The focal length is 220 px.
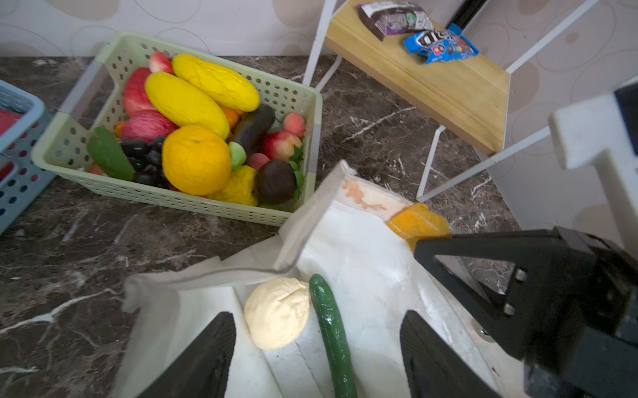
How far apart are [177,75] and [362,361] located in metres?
0.430

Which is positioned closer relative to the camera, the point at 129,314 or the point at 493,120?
the point at 129,314

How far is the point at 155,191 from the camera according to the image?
0.803 ft

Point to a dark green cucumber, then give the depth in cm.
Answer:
(331, 330), 26.7 cm

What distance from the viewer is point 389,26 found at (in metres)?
0.311

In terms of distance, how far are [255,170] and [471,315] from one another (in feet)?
0.900

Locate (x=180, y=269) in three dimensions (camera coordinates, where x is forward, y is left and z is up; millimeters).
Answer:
(297, 181, -88)

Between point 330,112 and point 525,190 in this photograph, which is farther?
point 525,190

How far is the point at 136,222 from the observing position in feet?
0.990

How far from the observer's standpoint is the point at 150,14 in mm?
365

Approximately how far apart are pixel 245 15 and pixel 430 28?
0.327 m

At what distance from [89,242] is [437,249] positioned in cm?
39.3

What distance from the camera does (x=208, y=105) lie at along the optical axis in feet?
0.955

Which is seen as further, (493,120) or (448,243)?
(493,120)

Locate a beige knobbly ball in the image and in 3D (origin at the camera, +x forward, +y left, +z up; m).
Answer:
(278,312), at (0.250, 0.042, -0.119)

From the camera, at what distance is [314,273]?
0.273 m

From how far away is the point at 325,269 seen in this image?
0.261 meters

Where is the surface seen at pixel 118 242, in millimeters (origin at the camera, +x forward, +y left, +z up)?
(289, 257, -52)

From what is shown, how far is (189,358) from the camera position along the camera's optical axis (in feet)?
0.222
